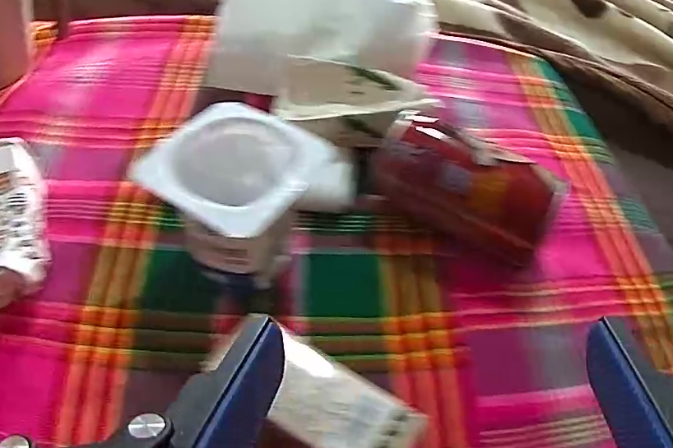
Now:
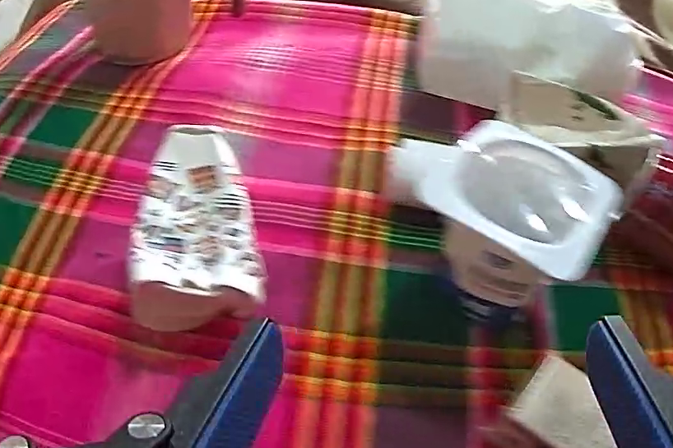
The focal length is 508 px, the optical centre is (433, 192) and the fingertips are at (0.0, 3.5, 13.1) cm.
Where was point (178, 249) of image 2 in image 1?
out of view
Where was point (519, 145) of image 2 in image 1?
[241, 121]
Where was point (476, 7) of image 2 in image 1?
out of view
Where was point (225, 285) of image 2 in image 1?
[3, 266]
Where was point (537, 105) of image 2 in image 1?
[317, 86]
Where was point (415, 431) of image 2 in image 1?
[155, 391]
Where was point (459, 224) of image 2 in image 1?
[166, 198]
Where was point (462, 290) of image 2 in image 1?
[199, 262]
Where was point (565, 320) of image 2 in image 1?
[316, 287]
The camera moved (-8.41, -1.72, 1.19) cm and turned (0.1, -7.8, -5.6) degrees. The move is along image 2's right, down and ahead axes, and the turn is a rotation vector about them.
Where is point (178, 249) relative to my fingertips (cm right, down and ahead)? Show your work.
In image 1: out of view, so can't triangulate
Depth by eye: about 16.5 cm
Right of the camera: about -9.1 cm
Down from the camera: about 2.1 cm
Offset = (right, down, depth) - fingertips = (-9.1, 2.1, 16.5) - (0.0, 3.5, 13.1) = (-9.1, -1.4, 3.4) cm
Between the fingers? no
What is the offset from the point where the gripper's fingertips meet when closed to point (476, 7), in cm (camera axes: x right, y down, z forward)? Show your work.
In image 1: out of view, so can't triangulate
Depth by eye: about 28.9 cm
Right of the camera: about 2.6 cm
Down from the camera: about -11.1 cm
Offset = (right, down, depth) - fingertips = (2.6, -11.1, 28.9) - (0.0, 3.5, 13.1) = (2.6, -14.6, 15.8) cm
Between the fingers? no
